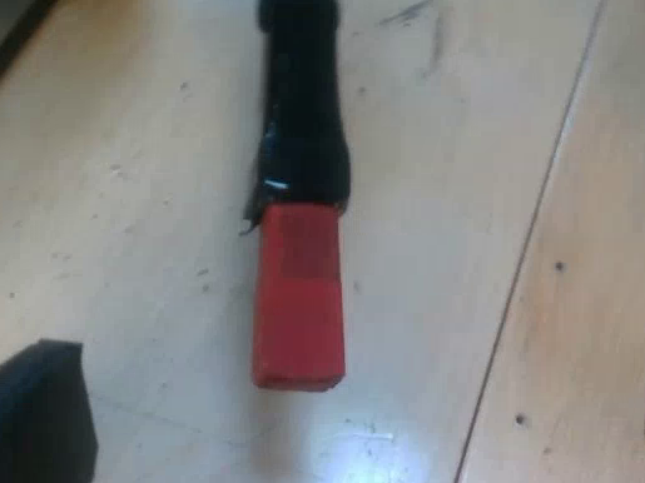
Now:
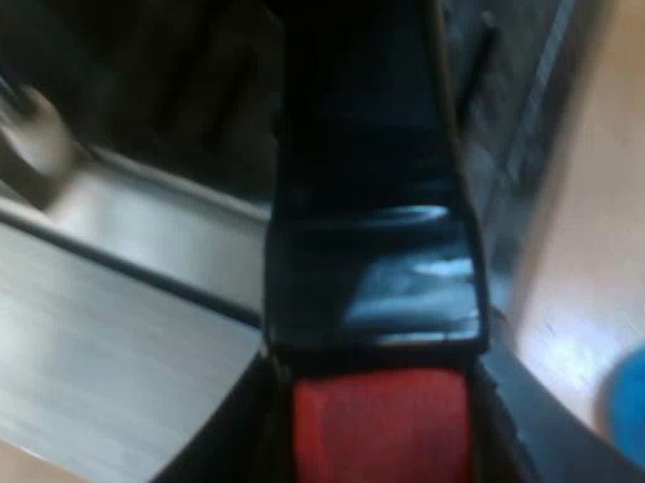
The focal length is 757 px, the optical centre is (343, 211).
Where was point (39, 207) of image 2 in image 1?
out of view
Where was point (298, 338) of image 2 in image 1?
moved
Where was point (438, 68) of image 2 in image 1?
moved
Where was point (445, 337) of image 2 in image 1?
moved
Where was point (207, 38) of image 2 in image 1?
out of view
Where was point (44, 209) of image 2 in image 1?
out of view
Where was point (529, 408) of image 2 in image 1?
on the gripper
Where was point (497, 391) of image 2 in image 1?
on the gripper
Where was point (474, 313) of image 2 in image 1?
moved
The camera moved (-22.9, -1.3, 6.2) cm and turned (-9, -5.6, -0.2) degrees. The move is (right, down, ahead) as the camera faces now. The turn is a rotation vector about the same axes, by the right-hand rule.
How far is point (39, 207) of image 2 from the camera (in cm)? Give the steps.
Same point in image 1: out of view, so can't triangulate
Estimated depth ≈ 21.1 cm
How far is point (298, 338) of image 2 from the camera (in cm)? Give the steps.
Same point in image 1: it moved, so can't triangulate
Estimated depth ≈ 8.6 cm
